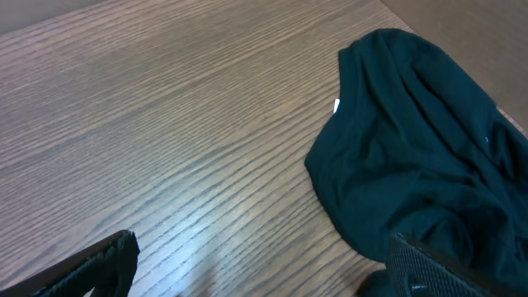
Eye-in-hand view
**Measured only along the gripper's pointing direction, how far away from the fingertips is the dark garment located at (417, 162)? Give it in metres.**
0.172

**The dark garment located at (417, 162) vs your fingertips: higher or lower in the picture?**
higher

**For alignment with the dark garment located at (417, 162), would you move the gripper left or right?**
right

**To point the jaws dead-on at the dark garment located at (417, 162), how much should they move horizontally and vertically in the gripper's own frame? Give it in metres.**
right: 0.158, down: 0.056

